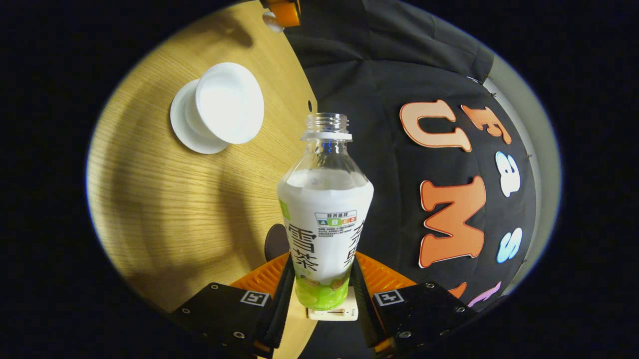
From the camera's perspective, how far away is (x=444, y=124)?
0.449 metres

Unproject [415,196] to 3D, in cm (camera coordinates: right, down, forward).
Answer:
(30.3, 4.6, 44.6)

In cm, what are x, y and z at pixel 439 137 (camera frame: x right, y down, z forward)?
(44.0, -19.5, 45.2)

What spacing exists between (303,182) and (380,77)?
76.4cm

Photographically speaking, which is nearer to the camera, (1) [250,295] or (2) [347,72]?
(1) [250,295]

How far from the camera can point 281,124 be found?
0.377 meters

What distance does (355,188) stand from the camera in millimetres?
81

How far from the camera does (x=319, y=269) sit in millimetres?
101

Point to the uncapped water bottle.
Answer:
(324, 219)

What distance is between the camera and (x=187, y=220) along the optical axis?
0.136 metres

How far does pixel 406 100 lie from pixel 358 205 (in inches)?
26.77

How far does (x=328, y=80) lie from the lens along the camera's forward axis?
62.5 cm

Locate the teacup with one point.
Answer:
[229,102]

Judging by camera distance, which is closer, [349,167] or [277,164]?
[349,167]

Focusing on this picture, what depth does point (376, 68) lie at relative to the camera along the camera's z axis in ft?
1.733

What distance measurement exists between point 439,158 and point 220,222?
0.627m

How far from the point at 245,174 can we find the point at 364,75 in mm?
707

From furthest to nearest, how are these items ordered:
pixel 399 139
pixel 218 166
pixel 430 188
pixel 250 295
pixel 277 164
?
pixel 399 139 → pixel 430 188 → pixel 277 164 → pixel 218 166 → pixel 250 295

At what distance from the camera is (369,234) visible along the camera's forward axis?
0.476 meters
